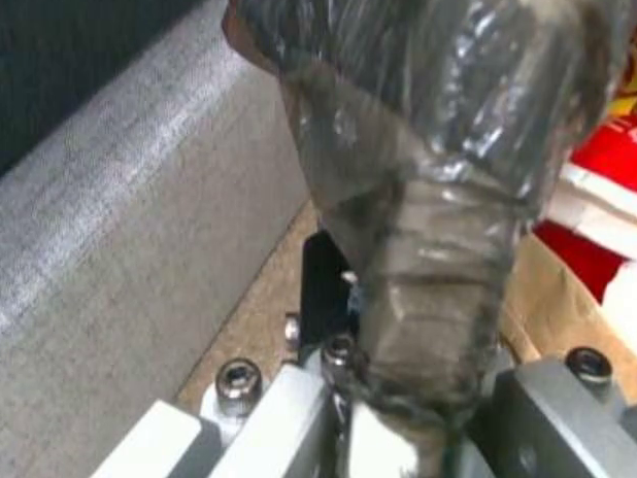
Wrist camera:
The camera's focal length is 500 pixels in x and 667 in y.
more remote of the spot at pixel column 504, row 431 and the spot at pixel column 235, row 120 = the spot at pixel column 235, row 120
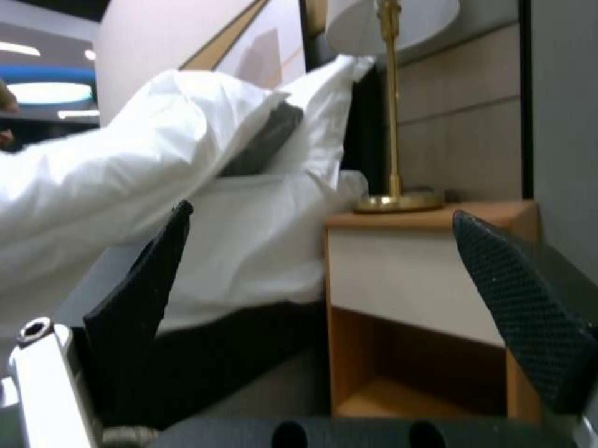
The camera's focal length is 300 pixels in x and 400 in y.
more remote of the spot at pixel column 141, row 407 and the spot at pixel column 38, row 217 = the spot at pixel column 141, row 407
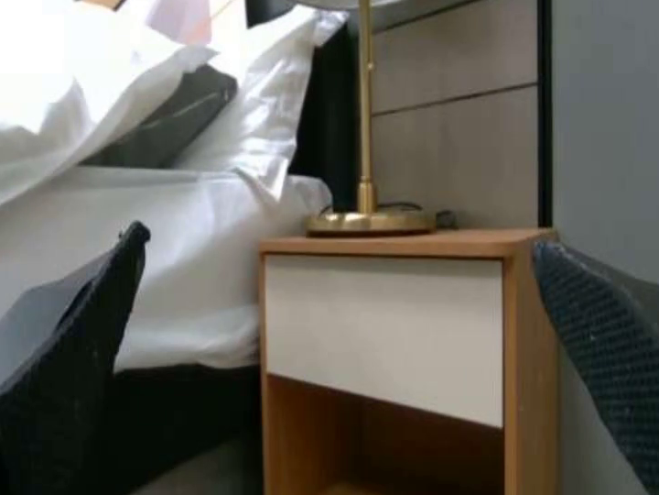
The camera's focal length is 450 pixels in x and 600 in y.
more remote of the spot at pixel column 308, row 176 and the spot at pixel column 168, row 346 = the spot at pixel column 308, row 176
